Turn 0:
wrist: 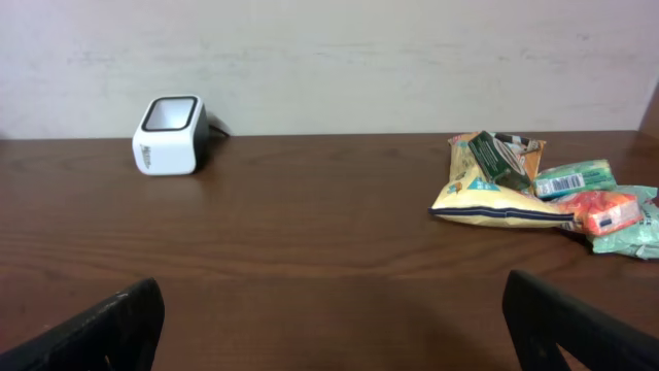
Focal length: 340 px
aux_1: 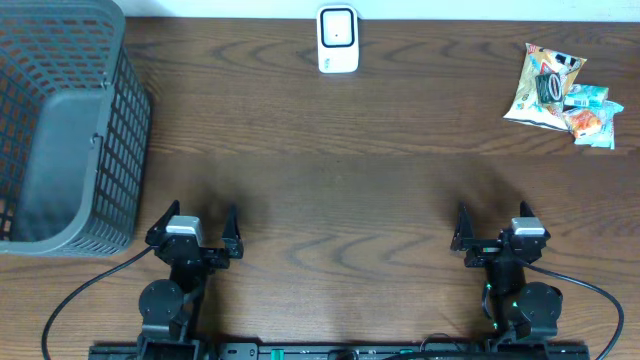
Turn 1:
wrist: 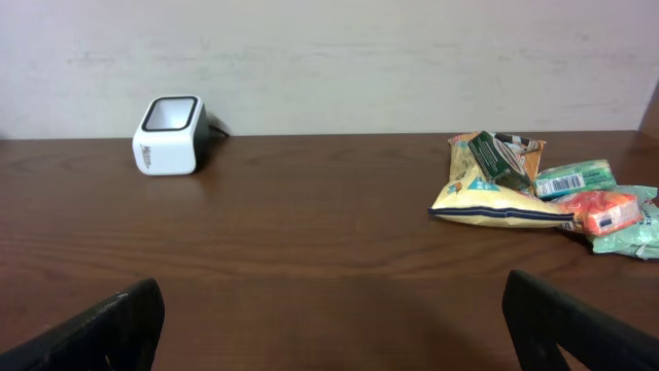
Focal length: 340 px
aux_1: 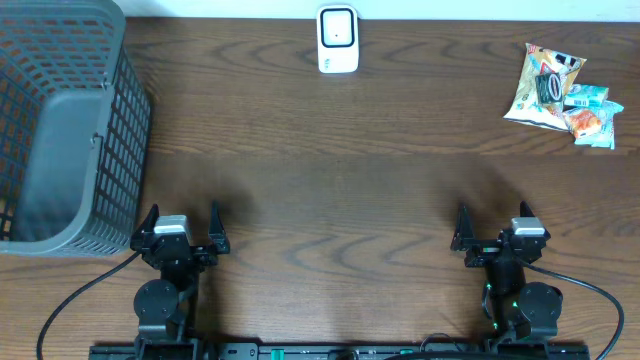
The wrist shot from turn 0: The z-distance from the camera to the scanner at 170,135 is 18.8 inches.
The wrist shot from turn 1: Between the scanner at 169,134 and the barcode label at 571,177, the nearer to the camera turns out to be the barcode label.
